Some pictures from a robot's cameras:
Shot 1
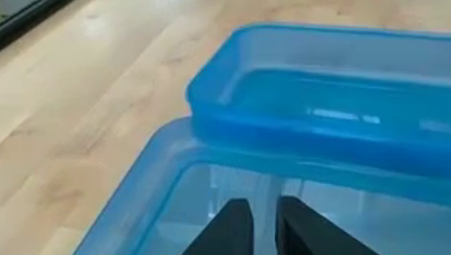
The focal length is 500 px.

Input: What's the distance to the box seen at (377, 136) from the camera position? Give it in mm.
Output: 288 mm
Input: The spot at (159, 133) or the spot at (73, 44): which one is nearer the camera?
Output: the spot at (159, 133)
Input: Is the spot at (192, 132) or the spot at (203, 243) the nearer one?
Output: the spot at (203, 243)
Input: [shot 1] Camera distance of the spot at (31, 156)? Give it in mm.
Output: 360 mm
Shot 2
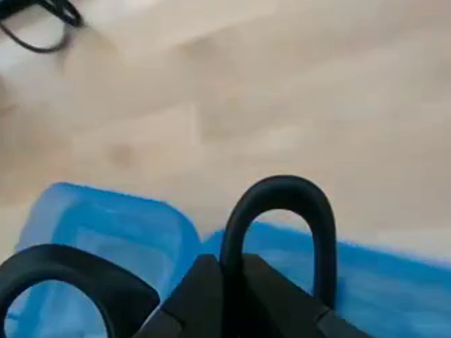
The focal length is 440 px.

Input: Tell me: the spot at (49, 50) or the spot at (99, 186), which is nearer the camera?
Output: the spot at (99, 186)
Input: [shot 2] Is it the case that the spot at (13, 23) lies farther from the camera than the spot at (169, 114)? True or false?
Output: true
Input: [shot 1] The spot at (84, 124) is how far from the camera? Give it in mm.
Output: 393 mm
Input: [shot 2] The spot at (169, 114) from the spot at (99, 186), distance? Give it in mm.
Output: 67 mm
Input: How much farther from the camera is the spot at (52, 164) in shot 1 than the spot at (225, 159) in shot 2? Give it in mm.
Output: 98 mm
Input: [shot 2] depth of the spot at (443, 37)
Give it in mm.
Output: 224 mm
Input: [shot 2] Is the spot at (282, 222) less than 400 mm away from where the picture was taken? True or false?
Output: true
